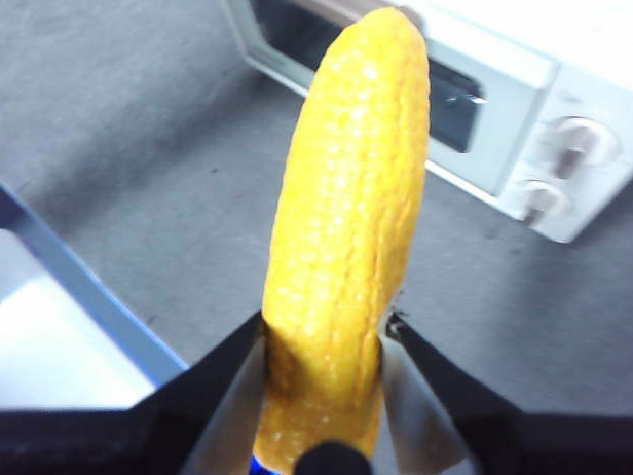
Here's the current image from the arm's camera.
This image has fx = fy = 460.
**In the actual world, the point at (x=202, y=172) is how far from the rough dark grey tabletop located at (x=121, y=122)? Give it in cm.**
12.2

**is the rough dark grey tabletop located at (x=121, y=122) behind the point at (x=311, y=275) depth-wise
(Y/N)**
Y

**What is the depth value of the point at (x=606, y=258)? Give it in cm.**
39.2

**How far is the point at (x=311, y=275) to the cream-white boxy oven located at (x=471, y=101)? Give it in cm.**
24.4

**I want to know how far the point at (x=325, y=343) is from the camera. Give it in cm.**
11.0

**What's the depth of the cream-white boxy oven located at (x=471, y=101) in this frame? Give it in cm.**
30.7

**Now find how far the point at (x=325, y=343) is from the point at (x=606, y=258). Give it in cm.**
37.4

